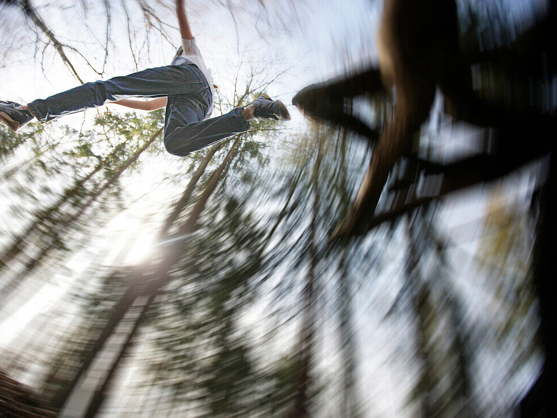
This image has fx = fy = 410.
Question: distance from camera to the gray sneaker @ (9, 113)?
Answer: 2.10 m.

Question: Measure the width of the blue jeans from the image.
Answer: 0.42 m.

Question: Longest side of the blue jeans — how long?
Answer: 1.12 m.

